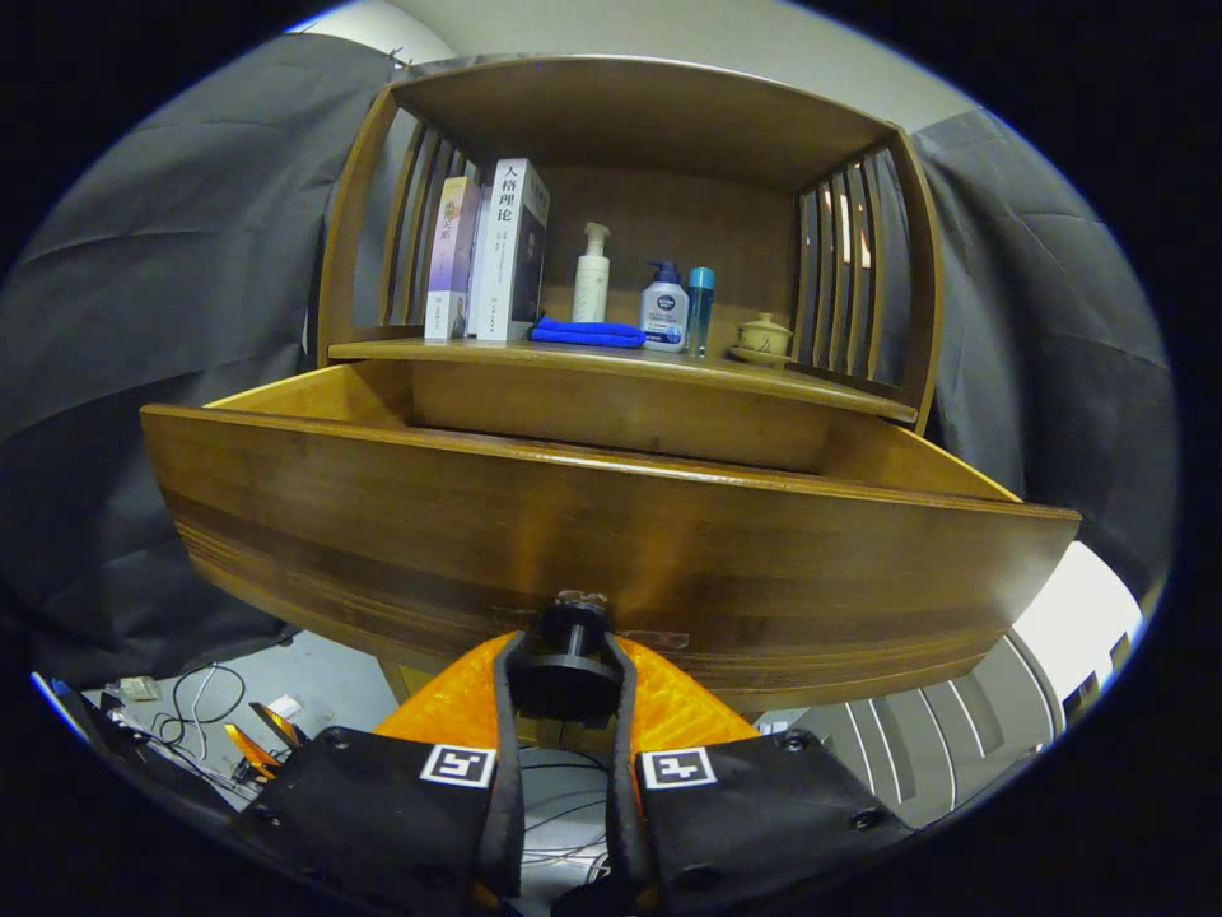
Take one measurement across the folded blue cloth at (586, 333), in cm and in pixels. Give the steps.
Actual span ~ 13.5 cm
Edges: (531, 330), (646, 337)
Span in pixels = sqrt((646 - 531)**2 + (337 - 330)**2) = 115 px
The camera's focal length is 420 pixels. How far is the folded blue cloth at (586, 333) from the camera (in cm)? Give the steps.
Distance from the camera = focal length * actual span / span in pixels = 420 * 13.5 / 115 = 49.3 cm
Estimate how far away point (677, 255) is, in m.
0.549
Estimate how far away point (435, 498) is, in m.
0.126
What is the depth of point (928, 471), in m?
0.219
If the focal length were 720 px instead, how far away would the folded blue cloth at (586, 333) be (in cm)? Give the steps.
Distance from the camera = focal length * actual span / span in pixels = 720 * 13.5 / 115 = 84.5 cm
